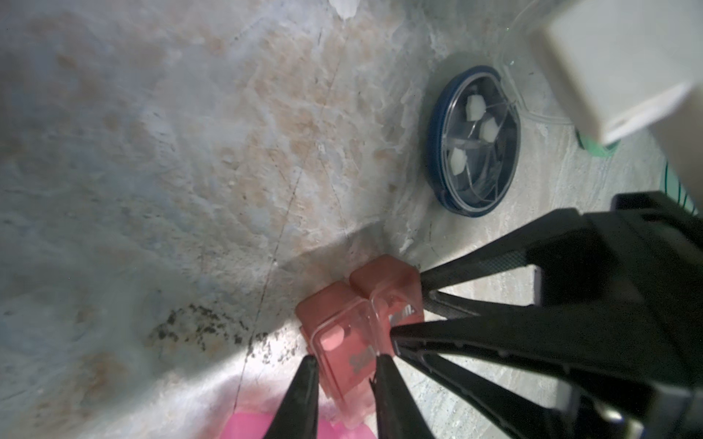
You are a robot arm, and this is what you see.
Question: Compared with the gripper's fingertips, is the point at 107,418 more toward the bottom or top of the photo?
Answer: Bottom

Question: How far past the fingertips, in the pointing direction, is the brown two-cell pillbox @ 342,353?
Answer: 0.3in

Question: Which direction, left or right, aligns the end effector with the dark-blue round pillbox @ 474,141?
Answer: Right

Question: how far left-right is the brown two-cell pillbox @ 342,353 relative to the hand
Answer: Left by 0.1in

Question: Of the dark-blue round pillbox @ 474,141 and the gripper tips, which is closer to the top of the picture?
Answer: The dark-blue round pillbox @ 474,141

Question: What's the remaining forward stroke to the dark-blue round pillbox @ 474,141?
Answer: 3.2in

